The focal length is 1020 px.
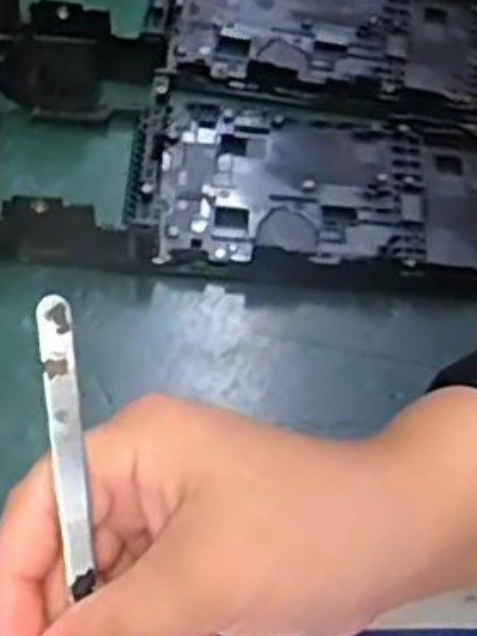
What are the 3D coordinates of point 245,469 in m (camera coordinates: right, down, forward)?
(0.002, 0.037, 0.245)

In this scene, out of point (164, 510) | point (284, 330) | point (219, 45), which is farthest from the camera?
point (219, 45)

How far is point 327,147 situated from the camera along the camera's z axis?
402 millimetres

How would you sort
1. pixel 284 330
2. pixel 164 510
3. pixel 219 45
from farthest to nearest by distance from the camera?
1. pixel 219 45
2. pixel 284 330
3. pixel 164 510

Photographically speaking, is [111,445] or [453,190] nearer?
[111,445]

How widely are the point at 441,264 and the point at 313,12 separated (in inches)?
5.45

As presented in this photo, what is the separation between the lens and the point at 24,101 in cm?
40.2

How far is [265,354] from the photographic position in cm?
35.4

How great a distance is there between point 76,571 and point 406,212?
0.198 m

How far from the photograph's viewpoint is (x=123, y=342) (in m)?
0.347

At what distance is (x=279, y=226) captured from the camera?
1.244 ft

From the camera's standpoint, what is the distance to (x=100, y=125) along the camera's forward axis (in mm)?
406

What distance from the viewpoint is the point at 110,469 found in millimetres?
250

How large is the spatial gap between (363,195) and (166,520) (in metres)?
0.184

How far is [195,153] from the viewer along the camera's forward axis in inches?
15.49

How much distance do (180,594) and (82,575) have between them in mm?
31

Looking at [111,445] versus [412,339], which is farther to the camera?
[412,339]

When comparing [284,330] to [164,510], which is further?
[284,330]

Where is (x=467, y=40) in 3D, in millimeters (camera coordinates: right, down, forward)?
(95, -116, 445)

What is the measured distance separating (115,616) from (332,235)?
18.5 centimetres

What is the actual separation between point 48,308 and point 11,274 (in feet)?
0.397

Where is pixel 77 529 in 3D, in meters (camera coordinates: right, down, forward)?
(-0.040, 0.053, 0.250)

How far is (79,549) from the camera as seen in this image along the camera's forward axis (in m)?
0.250
